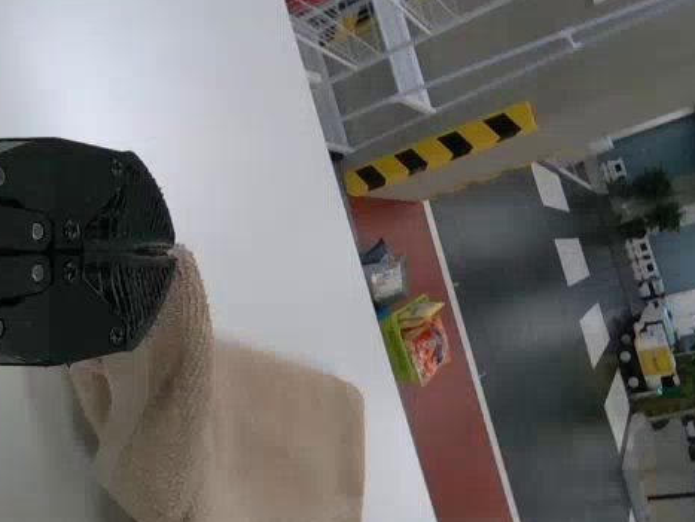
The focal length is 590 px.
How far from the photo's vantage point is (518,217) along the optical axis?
201.68 inches

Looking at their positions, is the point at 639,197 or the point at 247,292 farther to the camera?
the point at 639,197

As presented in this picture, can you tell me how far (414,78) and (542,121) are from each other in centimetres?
48.4

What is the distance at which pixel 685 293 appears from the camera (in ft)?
41.606

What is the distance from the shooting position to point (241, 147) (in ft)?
1.628

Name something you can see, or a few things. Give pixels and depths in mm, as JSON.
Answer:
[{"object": "towel", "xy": [289, 472], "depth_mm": 412}]

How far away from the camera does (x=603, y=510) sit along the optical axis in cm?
476.3

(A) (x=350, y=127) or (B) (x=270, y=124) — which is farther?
(A) (x=350, y=127)

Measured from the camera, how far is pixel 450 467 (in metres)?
2.524

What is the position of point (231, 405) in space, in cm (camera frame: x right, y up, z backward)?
(-7.6, -9.4, -38.7)

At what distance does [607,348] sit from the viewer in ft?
24.497

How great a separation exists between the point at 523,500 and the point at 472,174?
184.4 cm

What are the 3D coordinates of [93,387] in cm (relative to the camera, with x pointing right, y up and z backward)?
(-13.1, -6.5, -30.6)

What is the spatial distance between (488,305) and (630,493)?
12.047 ft

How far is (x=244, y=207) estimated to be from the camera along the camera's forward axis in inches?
18.80

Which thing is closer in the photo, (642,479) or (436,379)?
(436,379)

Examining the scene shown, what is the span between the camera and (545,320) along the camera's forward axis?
490.2 cm

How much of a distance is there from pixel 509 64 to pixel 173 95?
185.6cm
